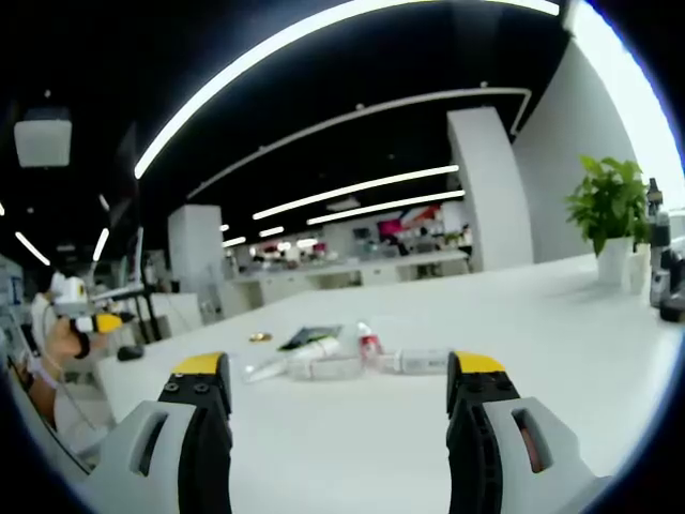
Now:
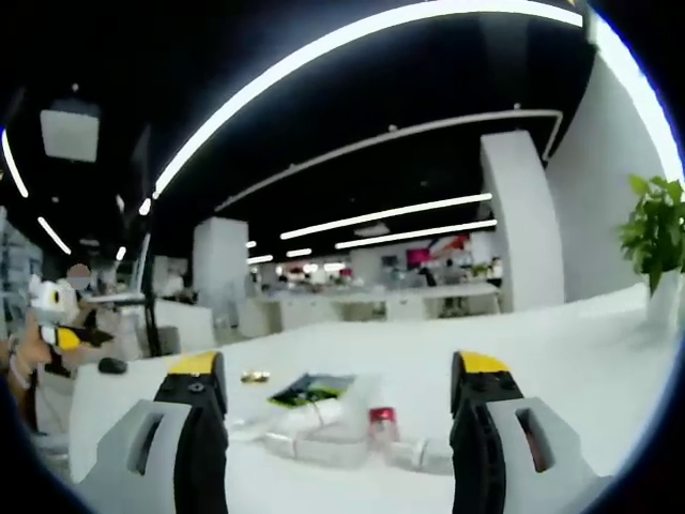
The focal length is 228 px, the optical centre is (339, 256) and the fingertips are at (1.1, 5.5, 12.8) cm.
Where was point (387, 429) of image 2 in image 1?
[373, 348]
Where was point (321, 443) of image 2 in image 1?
[330, 362]
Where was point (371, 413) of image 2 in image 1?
[361, 341]
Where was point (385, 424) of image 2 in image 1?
[371, 345]
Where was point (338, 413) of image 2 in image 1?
[336, 346]
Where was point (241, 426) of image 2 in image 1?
[262, 366]
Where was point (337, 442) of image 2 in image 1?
[341, 359]
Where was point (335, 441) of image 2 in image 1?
[340, 359]
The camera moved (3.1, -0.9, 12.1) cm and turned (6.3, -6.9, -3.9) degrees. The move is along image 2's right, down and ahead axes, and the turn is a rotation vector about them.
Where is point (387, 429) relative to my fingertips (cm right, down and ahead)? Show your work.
Same point in image 1: (373, 348)
Lens distortion: too large to triangulate
Depth by eye ≈ 21.2 cm
Right of the camera ≈ 5.7 cm
Down from the camera ≈ 20.9 cm
From the fingertips = (right, down, depth) - fingertips = (5.7, 20.9, 21.2) - (1.1, 5.5, 12.8) = (4.6, 15.4, 8.4) cm
Would closing now pinch that exact spot? no
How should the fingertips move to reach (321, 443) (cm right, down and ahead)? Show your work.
Same point in image 1: (330, 362)
Lens distortion: too large to triangulate
Depth by eye ≈ 19.2 cm
Right of the camera ≈ -2.0 cm
Down from the camera ≈ 21.2 cm
From the fingertips = (right, down, depth) - fingertips = (-2.0, 21.2, 19.2) - (1.1, 5.5, 12.8) = (-3.1, 15.7, 6.4) cm
Would closing now pinch that exact spot? no
